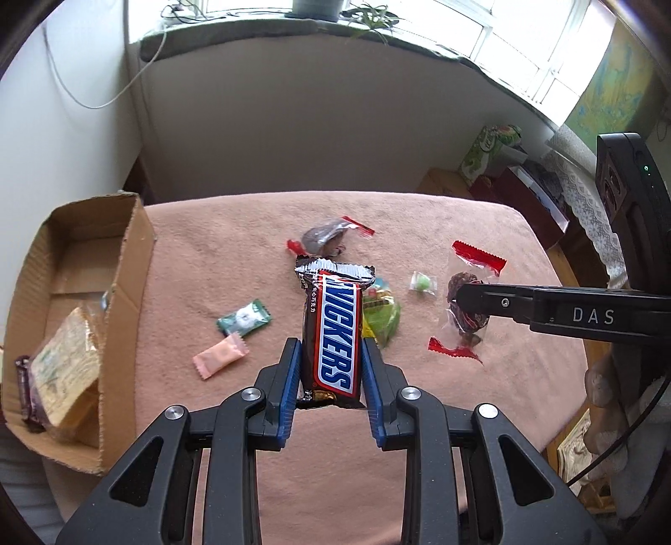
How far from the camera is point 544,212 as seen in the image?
60.5 centimetres

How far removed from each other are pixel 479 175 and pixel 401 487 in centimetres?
96.2

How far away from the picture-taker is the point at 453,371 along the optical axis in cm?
23.4

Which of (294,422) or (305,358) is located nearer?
(305,358)

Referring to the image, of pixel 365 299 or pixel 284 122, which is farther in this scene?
pixel 284 122

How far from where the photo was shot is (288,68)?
0.455 meters

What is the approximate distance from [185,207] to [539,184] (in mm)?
1117

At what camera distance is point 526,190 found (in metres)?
0.631

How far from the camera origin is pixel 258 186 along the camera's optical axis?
2.547ft

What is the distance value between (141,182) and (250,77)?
1.430 feet

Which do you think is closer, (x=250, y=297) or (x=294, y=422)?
(x=294, y=422)

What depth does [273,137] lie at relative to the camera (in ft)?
2.062

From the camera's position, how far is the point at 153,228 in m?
0.247

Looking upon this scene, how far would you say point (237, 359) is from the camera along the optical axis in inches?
7.93

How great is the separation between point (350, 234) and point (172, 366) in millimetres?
232

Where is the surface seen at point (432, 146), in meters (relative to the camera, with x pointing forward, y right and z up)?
(0.760, 0.351, 0.460)

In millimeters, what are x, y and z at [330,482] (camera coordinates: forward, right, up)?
(164, 0, -167)

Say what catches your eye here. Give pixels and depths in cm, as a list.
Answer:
- open cardboard box [126, 294]: 17.0 cm
- pink packet [220, 359]: 19.7 cm
- green ball sweet [422, 283]: 26.6 cm
- dark green packet [244, 319]: 21.8 cm
